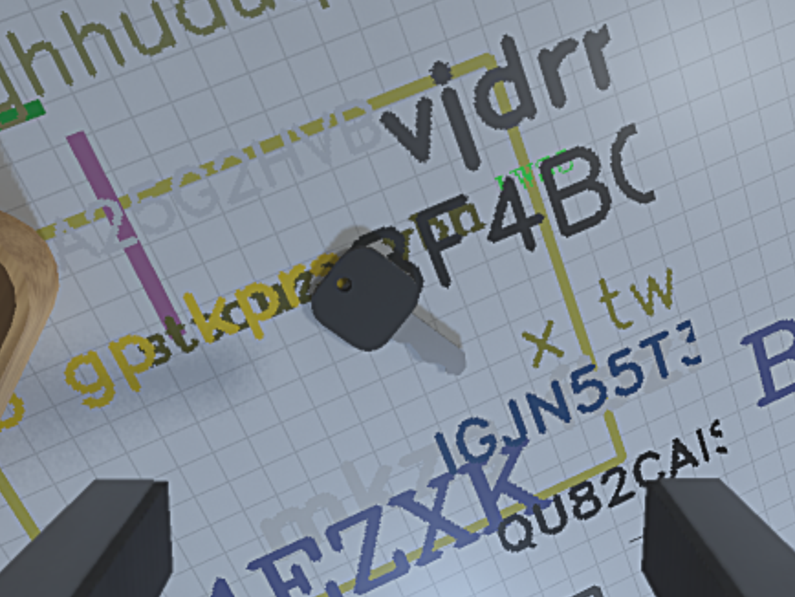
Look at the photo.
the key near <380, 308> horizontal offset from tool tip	0.007 meters left
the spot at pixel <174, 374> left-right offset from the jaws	0.060 meters left
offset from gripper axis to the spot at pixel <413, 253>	0.002 meters right, 0.021 meters up
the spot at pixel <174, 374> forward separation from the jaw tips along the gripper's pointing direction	0.073 meters
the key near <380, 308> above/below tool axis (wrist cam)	0.007 meters up
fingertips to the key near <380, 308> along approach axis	0.078 meters
